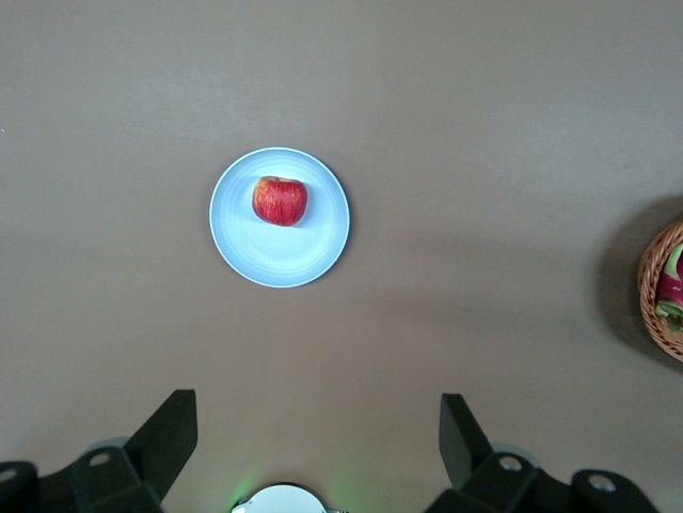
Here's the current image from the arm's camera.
Operator: What forward advance puts the fingertips level with the apple at (279, 198)? Round it. Say it as you would aloud.
Robot: thirty-eight centimetres
Operator: From the wrist camera, does the apple at (279, 198) show up left or right of the gripper?
Robot: left
